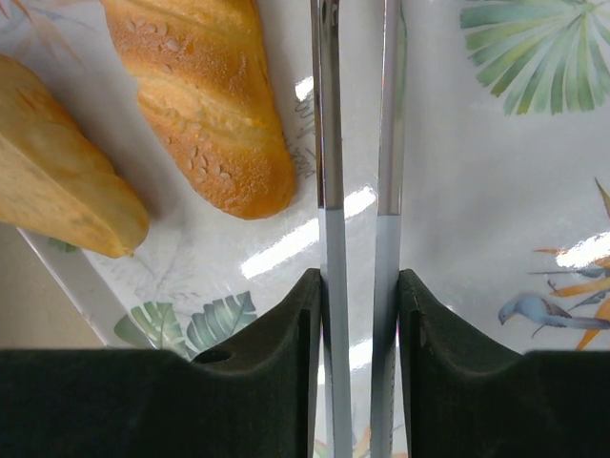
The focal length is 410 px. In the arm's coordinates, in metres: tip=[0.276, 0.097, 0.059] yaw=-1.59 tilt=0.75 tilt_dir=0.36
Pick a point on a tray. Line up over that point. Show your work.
Tray: pixel (573, 169)
Spot straight below the gripper: (392, 251)
Offset right in the picture ~ 0.072 m
Offset up in the picture ~ 0.038 m
Picture right, in the arm's axes = (cos(yaw), sin(yaw)) = (cos(-1.59), sin(-1.59)) = (-0.019, -1.000)
Picture up, in the arm's axes = (-sin(yaw), cos(yaw)) = (1.000, -0.019)
Move = offset right * picture right + offset up * picture up = 0.072 * (-0.019, -1.000) + 0.038 * (1.000, -0.019) = (0.037, -0.073) m
New position = tip + move = (0.276, 0.097) + (0.037, -0.073) = (0.313, 0.024) m
Distance to move = sqrt(0.037**2 + (-0.073)**2) = 0.082 m
Already lined up (within 0.02 m)? 0.082 >= 0.02, so no
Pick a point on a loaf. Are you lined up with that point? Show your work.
Loaf: pixel (188, 42)
Spot straight below the gripper: (392, 251)
Offset right in the picture ~ -0.070 m
Offset up in the picture ~ 0.086 m
Picture right, in the arm's axes = (cos(yaw), sin(yaw)) = (cos(-1.59), sin(-1.59)) = (-0.019, -1.000)
Picture up, in the arm's axes = (-sin(yaw), cos(yaw)) = (1.000, -0.019)
Move = offset right * picture right + offset up * picture up = -0.070 * (-0.019, -1.000) + 0.086 * (1.000, -0.019) = (0.087, 0.068) m
New position = tip + move = (0.276, 0.097) + (0.087, 0.068) = (0.363, 0.165) m
Distance to move = sqrt(0.087**2 + 0.068**2) = 0.110 m
Lined up (within 0.02 m)? 0.110 >= 0.02, so no
